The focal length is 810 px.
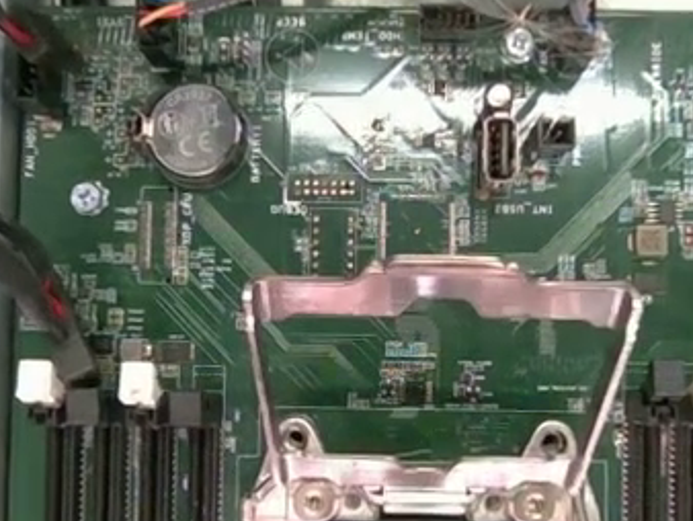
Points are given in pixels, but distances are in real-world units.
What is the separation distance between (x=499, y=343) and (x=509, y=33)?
0.068 metres

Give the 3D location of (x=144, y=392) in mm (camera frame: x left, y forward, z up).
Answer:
(40, 160, -26)

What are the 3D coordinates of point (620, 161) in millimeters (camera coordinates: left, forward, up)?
(-61, 178, 22)

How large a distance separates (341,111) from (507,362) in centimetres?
6.6

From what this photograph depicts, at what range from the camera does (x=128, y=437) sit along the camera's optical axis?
0.566ft

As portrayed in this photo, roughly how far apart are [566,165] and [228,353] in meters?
0.085

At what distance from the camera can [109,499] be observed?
17.2 centimetres

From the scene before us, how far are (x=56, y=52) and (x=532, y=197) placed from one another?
0.340ft

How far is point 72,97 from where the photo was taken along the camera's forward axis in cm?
18.7

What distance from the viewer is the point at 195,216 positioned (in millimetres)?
182

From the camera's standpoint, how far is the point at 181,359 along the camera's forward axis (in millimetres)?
178

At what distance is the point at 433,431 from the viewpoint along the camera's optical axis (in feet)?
0.567

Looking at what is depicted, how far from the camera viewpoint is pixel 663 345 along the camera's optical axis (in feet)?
0.565

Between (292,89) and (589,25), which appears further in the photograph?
(292,89)

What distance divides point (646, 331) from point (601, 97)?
0.053 metres

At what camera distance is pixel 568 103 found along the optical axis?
0.181 meters

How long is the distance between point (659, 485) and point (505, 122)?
0.272 ft

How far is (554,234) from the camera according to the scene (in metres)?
0.177

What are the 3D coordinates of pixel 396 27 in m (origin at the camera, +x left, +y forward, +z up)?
(-0.011, 0.185, 0.052)
